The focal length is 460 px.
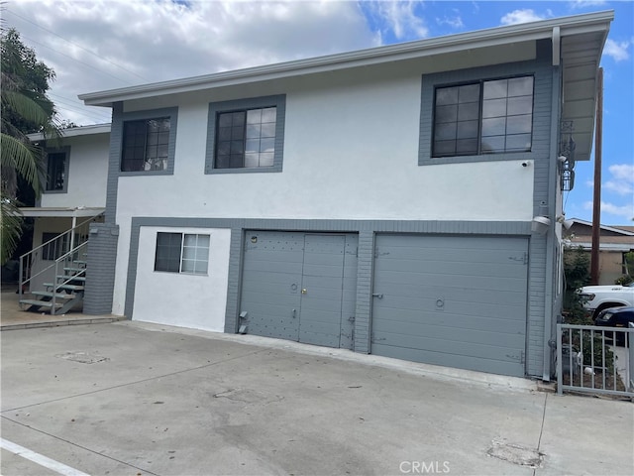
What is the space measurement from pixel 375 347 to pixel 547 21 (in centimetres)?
616

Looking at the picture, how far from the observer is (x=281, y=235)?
1005 cm

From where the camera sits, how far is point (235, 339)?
9.74 m

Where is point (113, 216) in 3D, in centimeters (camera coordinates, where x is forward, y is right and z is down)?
(1224, -543, -57)

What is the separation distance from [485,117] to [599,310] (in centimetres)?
1033

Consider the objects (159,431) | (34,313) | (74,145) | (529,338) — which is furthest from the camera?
(74,145)

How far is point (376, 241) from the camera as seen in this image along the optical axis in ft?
29.3

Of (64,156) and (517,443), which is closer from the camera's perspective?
(517,443)

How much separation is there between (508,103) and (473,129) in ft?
2.33

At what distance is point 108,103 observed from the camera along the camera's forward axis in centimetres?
1223

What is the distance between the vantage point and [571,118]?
11578mm

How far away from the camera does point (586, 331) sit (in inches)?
401

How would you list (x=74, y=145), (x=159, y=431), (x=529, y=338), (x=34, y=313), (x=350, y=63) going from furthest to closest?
1. (x=74, y=145)
2. (x=34, y=313)
3. (x=350, y=63)
4. (x=529, y=338)
5. (x=159, y=431)

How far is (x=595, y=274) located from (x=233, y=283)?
52.6 ft

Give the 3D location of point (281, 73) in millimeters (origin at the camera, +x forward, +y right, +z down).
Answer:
(9445, -723, -3372)

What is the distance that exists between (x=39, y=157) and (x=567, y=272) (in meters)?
17.9

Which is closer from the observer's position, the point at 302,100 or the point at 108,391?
the point at 108,391

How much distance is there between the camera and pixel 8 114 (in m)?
15.5

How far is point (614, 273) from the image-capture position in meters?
26.0

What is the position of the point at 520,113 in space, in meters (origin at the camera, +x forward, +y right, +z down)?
(7.91, 3.51, -2.14)

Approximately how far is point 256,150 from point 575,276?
12.3 meters

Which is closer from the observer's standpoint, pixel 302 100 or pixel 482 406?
pixel 482 406

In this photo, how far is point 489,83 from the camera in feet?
26.7
